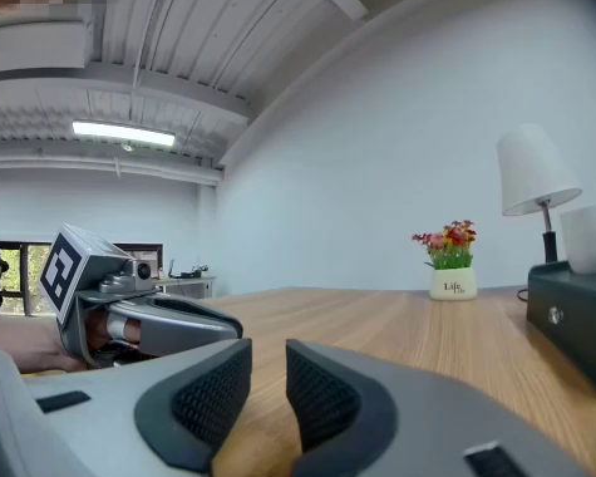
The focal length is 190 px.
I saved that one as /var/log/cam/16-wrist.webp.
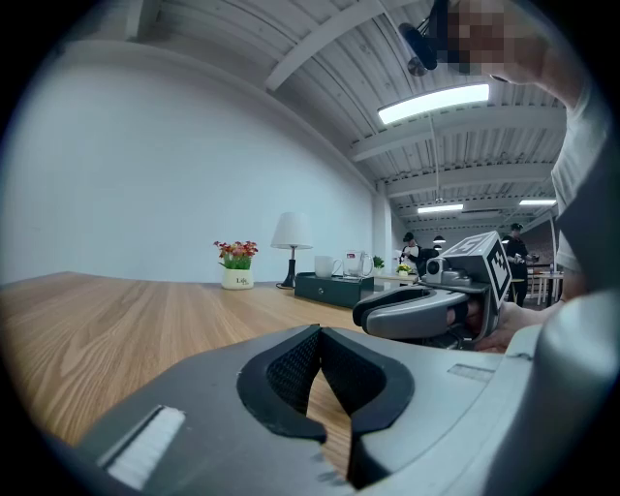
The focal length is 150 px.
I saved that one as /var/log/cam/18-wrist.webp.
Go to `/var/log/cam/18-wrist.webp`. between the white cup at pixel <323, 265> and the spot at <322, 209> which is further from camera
spot at <322, 209>
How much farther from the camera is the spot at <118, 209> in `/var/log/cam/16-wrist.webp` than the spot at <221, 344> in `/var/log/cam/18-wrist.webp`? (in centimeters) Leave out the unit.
196
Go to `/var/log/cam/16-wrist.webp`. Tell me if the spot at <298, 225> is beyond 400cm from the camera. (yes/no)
no
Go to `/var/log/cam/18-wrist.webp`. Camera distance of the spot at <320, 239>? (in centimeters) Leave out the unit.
164
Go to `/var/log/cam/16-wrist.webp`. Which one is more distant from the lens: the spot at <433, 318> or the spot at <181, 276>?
spot at <181, 276>
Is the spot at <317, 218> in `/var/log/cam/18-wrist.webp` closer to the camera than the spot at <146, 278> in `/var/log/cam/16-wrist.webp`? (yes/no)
no
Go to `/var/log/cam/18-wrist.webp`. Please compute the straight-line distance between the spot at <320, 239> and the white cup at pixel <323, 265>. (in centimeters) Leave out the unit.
111
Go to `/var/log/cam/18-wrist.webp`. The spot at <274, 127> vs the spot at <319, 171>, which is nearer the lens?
spot at <274, 127>
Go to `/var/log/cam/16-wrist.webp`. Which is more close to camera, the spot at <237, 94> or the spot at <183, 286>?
spot at <237, 94>
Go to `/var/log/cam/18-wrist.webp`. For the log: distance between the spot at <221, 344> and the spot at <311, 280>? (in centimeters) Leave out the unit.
34
